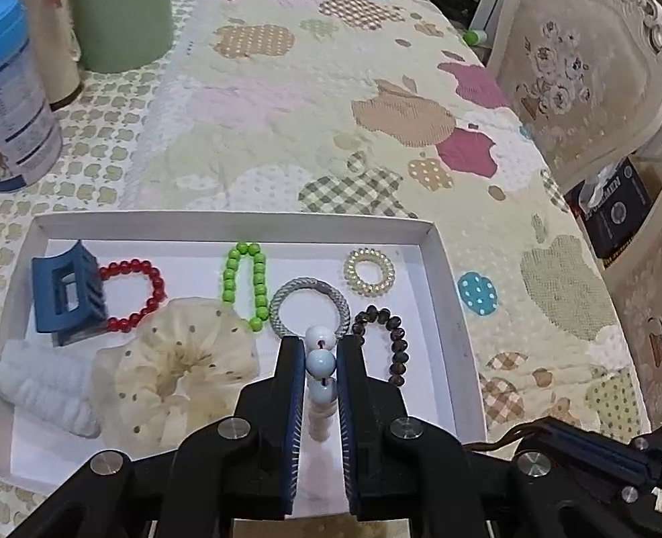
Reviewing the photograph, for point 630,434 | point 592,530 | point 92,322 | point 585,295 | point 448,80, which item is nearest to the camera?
point 592,530

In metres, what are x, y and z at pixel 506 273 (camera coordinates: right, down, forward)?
(0.164, 0.006, 0.362)

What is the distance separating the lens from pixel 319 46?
1.633 feet

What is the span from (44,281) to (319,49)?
1.429 ft

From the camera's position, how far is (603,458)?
11.4cm

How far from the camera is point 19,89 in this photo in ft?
0.821

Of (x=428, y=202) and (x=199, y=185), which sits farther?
(x=428, y=202)

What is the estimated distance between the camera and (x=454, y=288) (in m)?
0.305

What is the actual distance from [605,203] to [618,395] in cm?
143.4

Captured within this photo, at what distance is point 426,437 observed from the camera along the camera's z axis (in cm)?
7.8

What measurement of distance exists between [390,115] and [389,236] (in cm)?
18.0

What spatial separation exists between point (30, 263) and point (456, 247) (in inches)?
14.51

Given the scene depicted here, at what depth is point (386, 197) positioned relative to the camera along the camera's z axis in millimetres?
377

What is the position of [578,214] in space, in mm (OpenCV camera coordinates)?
(1062, -217, 1533)

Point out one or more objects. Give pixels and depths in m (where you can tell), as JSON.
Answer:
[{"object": "white tray", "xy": [425, 295], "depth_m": 0.334}, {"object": "red bracelet", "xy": [134, 292]}, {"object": "grey ring", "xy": [312, 305]}, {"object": "dark bead bracelet", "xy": [385, 341]}, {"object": "pearl ring", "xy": [370, 270]}, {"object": "white bead necklace", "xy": [319, 363]}]

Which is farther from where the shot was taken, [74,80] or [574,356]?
[74,80]

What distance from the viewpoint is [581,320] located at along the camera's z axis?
0.350 m

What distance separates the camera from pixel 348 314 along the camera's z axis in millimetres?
308
